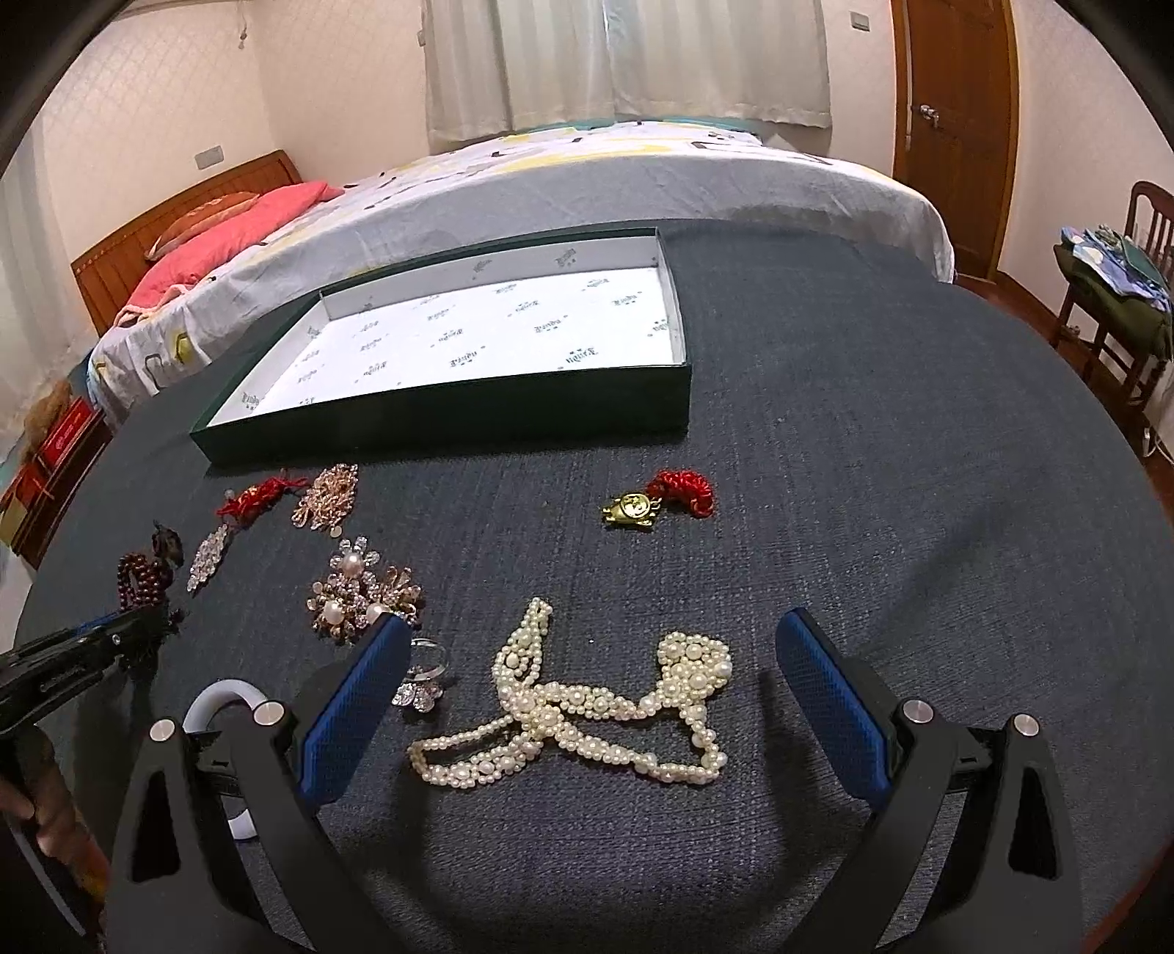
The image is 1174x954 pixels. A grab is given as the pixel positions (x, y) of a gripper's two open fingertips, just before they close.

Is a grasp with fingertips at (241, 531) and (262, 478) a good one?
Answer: Yes

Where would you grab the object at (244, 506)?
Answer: [[240, 533], [261, 478]]

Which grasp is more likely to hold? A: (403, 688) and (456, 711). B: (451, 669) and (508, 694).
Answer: A

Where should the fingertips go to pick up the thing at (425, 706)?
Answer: [[398, 677], [470, 708]]

